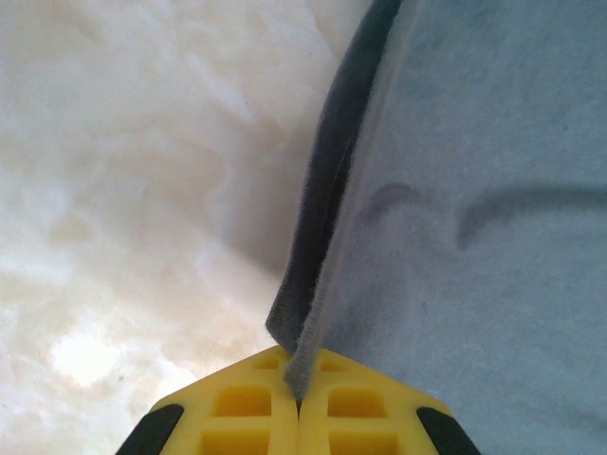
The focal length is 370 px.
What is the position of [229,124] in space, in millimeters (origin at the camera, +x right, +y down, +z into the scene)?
(-25, -38, 134)

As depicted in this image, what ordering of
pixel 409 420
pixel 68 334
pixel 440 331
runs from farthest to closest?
pixel 440 331 → pixel 68 334 → pixel 409 420

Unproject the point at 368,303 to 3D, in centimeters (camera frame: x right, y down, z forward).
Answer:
(2.7, 2.7, 13.9)

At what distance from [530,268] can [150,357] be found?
0.155 meters

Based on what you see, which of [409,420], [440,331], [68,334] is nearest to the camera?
[409,420]

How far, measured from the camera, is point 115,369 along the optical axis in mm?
134

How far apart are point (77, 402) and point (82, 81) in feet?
0.369

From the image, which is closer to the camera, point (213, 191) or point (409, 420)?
point (409, 420)

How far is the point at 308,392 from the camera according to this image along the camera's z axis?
0.069 metres

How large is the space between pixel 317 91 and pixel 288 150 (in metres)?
0.024

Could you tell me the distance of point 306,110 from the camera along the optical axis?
0.139 m

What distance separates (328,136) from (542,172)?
0.091 meters

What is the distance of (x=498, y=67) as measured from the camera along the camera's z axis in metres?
0.147

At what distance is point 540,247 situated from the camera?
0.499 ft

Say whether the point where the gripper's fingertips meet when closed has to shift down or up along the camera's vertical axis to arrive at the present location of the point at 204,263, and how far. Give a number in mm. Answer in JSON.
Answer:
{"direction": "up", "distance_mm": 22}

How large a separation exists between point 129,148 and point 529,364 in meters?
0.183

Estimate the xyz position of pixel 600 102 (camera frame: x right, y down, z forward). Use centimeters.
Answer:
(12.4, -5.2, 15.0)

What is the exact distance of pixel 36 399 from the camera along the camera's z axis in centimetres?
13.0

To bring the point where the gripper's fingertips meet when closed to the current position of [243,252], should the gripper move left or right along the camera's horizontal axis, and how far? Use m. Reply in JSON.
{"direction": "left", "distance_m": 0.021}

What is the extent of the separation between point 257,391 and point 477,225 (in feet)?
0.374

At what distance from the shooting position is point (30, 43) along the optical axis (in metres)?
0.122

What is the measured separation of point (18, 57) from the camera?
0.121 m

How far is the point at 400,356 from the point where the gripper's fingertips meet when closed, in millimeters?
68

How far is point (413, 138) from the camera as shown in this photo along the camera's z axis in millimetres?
142

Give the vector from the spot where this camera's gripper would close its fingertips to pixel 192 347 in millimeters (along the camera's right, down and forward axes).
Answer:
(-40, 9, 44)

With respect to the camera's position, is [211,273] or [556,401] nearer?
[211,273]

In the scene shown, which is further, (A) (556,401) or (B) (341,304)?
(A) (556,401)
